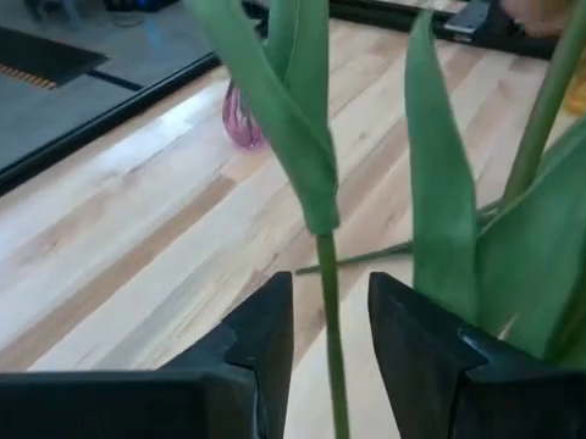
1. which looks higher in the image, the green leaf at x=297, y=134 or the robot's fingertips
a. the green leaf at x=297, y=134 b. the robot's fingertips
a
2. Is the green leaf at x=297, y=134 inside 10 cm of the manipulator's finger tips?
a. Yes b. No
a
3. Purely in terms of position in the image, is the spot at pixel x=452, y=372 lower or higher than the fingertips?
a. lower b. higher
a
